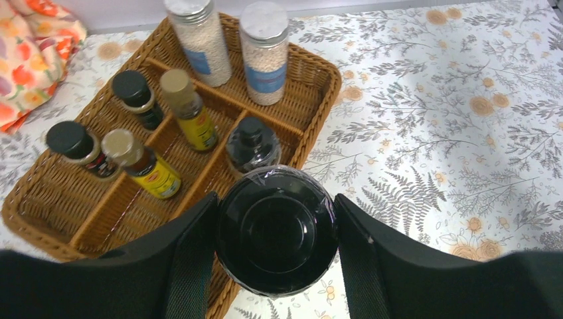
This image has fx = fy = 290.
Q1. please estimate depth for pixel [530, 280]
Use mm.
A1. Approx. 38 millimeters

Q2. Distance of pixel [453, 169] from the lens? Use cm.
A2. Approx. 44 centimeters

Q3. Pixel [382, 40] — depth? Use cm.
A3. Approx. 53 centimeters

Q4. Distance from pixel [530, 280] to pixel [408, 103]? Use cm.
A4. Approx. 49 centimeters

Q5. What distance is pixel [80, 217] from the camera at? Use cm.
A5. Approx. 38 centimeters

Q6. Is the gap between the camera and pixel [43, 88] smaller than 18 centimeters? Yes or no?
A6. No

